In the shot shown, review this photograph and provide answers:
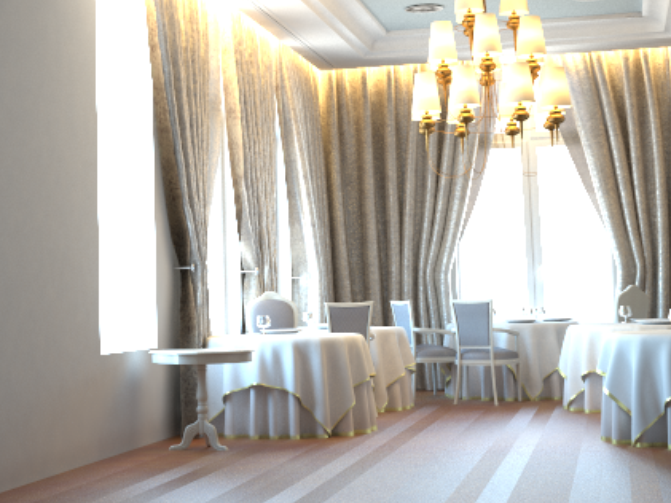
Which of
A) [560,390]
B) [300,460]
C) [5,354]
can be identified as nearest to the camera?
[5,354]

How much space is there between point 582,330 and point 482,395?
2029 mm

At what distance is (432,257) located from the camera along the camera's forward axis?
17711mm

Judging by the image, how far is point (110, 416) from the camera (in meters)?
10.7

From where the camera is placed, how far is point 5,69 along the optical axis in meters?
8.88

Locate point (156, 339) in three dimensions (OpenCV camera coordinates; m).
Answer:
(-1.49, 0.74, 11.84)

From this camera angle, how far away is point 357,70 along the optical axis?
18.1 m

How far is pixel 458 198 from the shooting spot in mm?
17659

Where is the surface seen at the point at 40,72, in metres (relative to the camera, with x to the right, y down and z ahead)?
(-2.01, -1.22, 9.46)

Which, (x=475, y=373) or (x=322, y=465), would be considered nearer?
(x=322, y=465)

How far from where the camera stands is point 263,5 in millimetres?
13934

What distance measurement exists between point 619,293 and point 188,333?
6827 millimetres

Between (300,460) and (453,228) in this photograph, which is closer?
(300,460)

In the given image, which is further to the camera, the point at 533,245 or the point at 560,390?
the point at 533,245

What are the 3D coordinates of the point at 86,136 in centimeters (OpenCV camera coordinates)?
(-183, -85, 1032)

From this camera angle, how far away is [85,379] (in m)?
10.2

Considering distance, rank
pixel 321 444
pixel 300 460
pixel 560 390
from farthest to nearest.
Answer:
pixel 560 390 → pixel 321 444 → pixel 300 460

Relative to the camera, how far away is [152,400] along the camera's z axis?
11667mm

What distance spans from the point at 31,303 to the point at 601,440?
483cm

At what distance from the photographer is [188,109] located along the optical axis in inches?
490

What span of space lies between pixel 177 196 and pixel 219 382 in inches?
64.1

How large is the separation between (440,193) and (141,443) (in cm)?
737

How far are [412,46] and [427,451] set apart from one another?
24.4 ft
